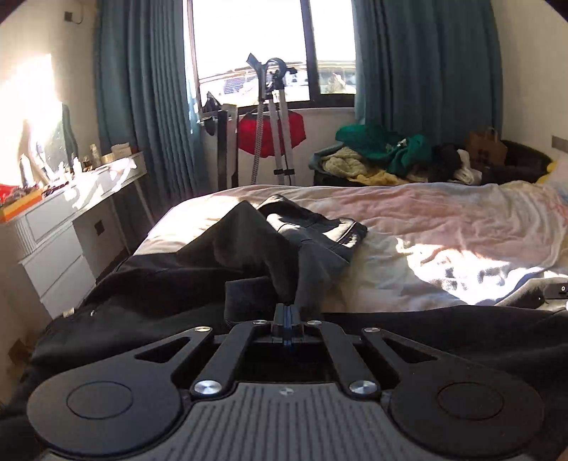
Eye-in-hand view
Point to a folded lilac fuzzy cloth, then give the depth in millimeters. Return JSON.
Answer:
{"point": null, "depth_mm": null}
Find a bed. Give the pixel, then the depth in millimeters. Return JSON.
Answer:
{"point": [443, 219], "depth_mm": 558}
